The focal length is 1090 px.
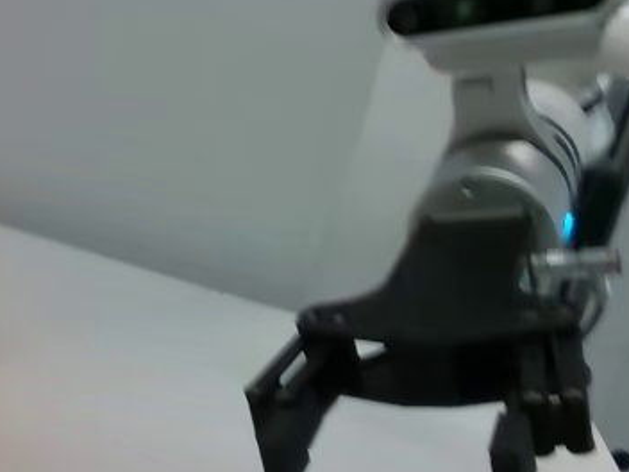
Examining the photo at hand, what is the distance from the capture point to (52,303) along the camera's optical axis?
2.221 feet

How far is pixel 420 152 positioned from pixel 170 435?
209.0cm

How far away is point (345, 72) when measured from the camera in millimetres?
825

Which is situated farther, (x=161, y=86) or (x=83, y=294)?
(x=161, y=86)

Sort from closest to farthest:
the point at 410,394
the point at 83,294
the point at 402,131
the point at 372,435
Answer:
the point at 410,394, the point at 372,435, the point at 83,294, the point at 402,131

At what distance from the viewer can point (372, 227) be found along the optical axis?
8.569 feet

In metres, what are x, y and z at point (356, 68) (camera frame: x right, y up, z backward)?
(0.032, 0.126, -0.824)

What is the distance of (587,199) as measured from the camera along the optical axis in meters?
1.980

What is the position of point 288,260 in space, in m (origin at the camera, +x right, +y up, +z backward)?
(-0.020, -0.019, -0.851)

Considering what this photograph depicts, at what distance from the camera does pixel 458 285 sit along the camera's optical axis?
42.8 cm

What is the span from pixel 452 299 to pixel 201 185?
1.479ft

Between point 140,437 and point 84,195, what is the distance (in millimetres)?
369

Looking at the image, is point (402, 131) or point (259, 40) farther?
point (402, 131)

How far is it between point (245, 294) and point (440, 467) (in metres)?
0.295

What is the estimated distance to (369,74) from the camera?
824 mm

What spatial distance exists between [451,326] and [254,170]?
17.75 inches

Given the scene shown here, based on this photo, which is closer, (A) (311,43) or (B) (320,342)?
(B) (320,342)

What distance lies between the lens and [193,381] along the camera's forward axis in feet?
2.015

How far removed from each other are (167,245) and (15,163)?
0.139 m

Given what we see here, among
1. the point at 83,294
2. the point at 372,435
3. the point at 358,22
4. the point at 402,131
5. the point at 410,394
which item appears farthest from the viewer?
the point at 402,131

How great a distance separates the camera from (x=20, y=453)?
0.467 metres

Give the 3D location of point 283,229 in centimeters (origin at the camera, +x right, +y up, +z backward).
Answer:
(-2.4, 0.5, -84.7)

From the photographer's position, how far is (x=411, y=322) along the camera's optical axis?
416 millimetres
